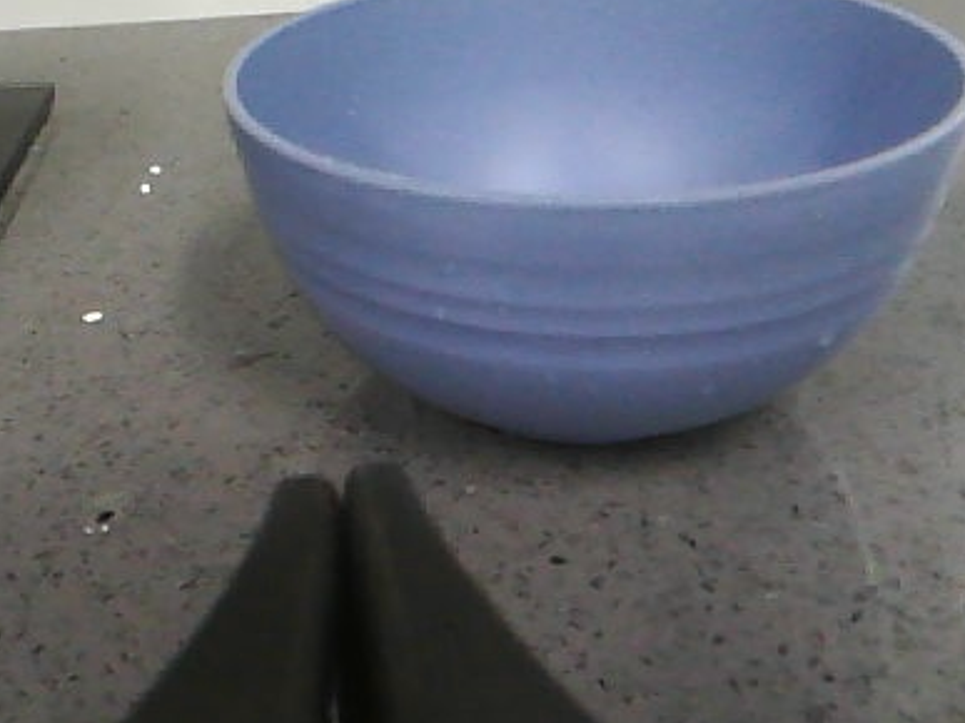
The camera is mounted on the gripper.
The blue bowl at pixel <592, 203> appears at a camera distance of 18.9 centimeters.
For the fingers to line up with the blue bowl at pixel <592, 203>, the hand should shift 3.8 centimeters right.
